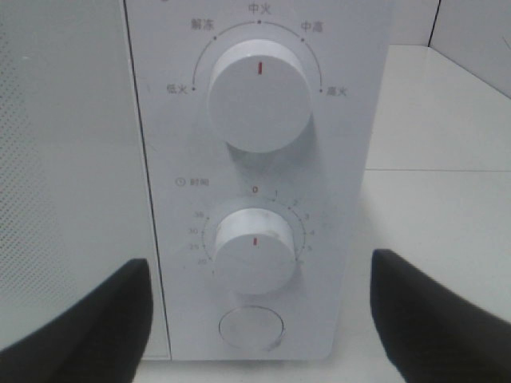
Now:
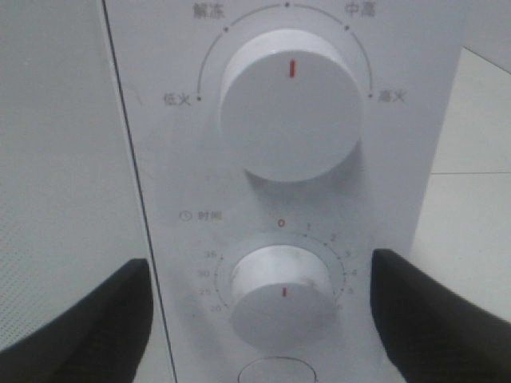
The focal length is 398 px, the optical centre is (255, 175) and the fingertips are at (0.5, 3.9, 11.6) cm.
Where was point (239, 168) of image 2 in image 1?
[222, 144]
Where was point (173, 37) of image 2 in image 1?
[176, 42]
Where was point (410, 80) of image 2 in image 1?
[350, 80]
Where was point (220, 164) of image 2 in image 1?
[208, 141]
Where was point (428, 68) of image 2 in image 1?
[363, 71]
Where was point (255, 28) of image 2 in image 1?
[236, 38]
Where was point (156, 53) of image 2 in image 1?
[162, 53]
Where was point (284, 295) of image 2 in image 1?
[255, 244]
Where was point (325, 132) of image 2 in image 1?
[284, 115]
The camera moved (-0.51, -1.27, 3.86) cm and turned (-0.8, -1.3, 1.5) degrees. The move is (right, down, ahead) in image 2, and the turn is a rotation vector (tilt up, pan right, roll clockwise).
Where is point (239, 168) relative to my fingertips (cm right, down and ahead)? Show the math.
Same point in image 1: (222, 144)
Lens distortion: small
With the camera's turn undone = (222, 144) rotated by (0.8, 1.3, -1.5) degrees = (230, 139)
Shift in y = 139 - 168 = -29 px
Pixels from centre = 139 - 175 = -36 px
Depth = (focal length * move down - pixels from centre * move ahead) / shift = (398 * (-1.27) - (-36) * 3.86) / (-29) = (-505.46 - (-138.96)) / (-29) = -366.5 / (-29) = 12.6 cm
Right of the camera = (x - centre x) * depth / focal length = (239 - 255) * 12.6 / 398 = -0.5 cm
Down from the camera = (y - centre y) * depth / focal length = (168 - 175) * 12.6 / 398 = -0.2 cm
Offset = (right, down, depth) - fingertips = (-0.5, -0.2, 12.6) - (0.5, 3.9, 11.6) = (-1.0, -4.1, 1.0) cm
Would the fingertips close on that exact spot? no
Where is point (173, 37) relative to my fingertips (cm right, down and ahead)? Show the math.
Same point in image 1: (176, 42)
Lens distortion: small
With the camera's turn undone = (176, 42) rotated by (0.8, 1.3, -1.5) degrees = (181, 38)
Shift in x = 181 - 173 = 8 px, too small to triangulate
Depth: about 10.6 cm
Right of the camera = (x - centre x) * depth / focal length = (173 - 255) * 10.6 / 398 = -2.2 cm
Down from the camera = (y - centre y) * depth / focal length = (37 - 175) * 10.6 / 398 = -3.7 cm
Offset = (right, down, depth) - fingertips = (-2.2, -3.7, 10.6) - (0.5, 3.9, 11.6) = (-2.7, -7.6, -1.0) cm
Would the fingertips close on that exact spot? no
